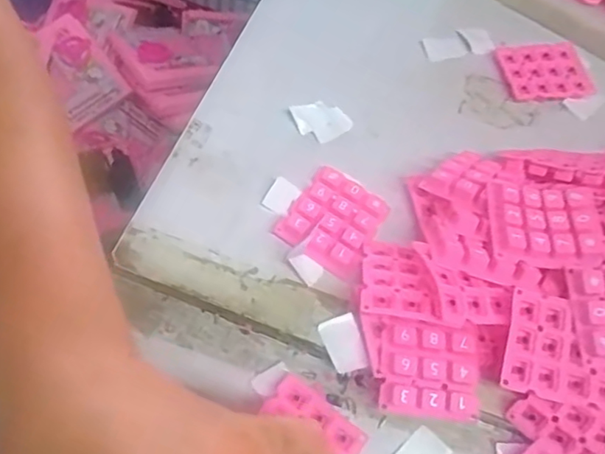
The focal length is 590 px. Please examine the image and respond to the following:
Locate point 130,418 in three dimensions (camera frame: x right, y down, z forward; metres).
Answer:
(-0.058, 0.064, 0.194)

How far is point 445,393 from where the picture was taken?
299 millimetres

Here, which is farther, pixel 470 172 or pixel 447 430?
pixel 470 172

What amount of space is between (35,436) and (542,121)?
0.377 meters

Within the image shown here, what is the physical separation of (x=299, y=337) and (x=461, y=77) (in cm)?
23.6

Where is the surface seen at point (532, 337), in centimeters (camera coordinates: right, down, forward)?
(11.4, 5.5, 29.9)

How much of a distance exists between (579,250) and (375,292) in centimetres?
10.8

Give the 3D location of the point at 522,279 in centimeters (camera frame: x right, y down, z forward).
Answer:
(11.5, 2.8, 31.6)

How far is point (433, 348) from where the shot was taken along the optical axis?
30.7 centimetres

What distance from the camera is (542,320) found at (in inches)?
11.88

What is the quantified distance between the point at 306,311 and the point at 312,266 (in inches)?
1.04

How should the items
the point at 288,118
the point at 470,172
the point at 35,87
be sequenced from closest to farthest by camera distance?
the point at 35,87 < the point at 470,172 < the point at 288,118

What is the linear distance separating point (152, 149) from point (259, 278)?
65.0cm

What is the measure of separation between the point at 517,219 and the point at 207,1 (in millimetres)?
1016

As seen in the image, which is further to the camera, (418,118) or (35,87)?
(418,118)

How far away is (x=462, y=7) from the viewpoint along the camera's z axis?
0.471 m

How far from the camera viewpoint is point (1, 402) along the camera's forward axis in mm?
192

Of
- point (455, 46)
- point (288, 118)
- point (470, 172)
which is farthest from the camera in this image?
point (455, 46)

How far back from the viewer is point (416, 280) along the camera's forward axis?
316mm

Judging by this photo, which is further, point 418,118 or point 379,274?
point 418,118

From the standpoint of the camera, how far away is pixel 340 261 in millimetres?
335

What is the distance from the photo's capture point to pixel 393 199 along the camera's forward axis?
1.218 ft

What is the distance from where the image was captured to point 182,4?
3.814ft
